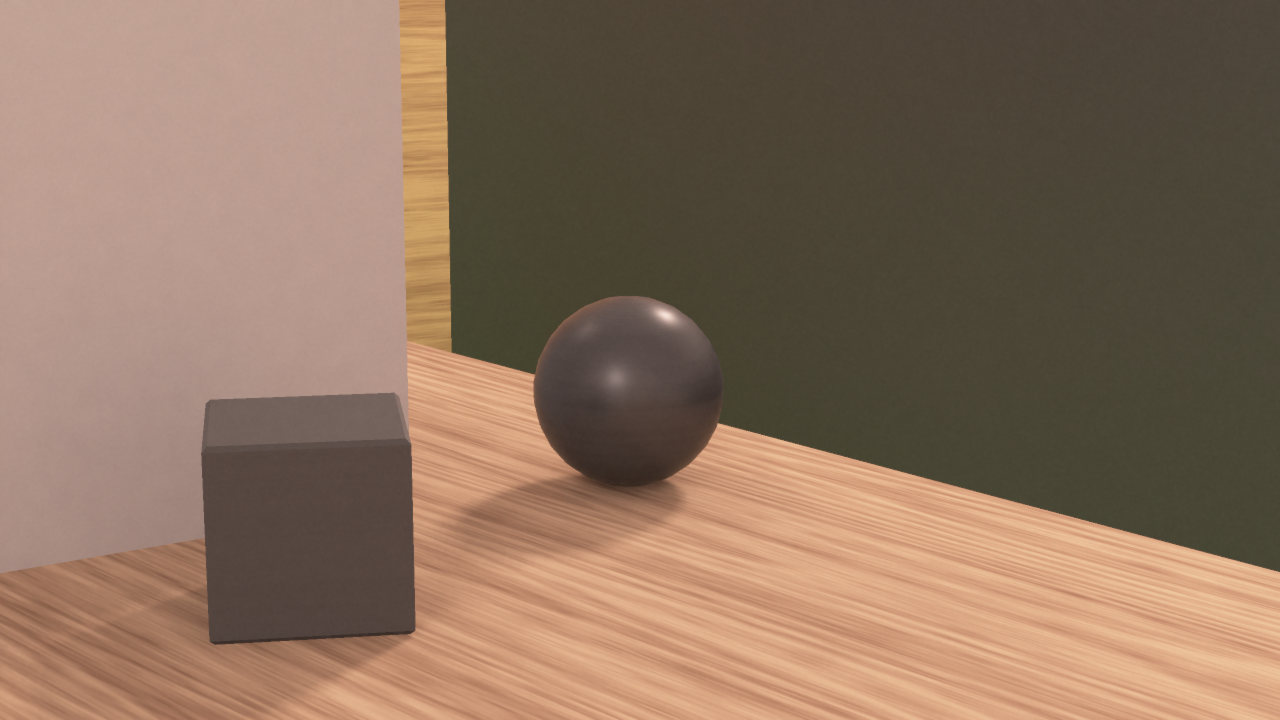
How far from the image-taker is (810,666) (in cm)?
46.4

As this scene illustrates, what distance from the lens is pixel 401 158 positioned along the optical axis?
55.9 centimetres

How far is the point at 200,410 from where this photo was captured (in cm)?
54.3

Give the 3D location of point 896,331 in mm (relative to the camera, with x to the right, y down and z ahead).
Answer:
(122, -14, 1081)

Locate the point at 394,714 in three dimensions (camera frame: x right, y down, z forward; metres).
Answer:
(-0.047, 0.069, 0.439)

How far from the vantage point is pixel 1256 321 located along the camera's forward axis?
933mm

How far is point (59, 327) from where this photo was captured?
52.0cm

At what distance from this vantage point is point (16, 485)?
52.1cm

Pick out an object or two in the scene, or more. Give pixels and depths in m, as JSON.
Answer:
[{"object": "cube", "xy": [308, 518], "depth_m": 0.472}]

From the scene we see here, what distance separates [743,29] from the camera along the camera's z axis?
3.697 feet

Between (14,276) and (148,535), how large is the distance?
0.072 m

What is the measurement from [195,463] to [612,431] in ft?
0.338

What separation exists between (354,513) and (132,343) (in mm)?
89

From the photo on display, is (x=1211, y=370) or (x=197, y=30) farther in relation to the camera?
(x=1211, y=370)

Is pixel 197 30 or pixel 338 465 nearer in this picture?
pixel 338 465

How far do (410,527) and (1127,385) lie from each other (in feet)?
1.879

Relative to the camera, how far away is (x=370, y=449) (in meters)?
0.471

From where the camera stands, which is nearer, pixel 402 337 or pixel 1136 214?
pixel 402 337
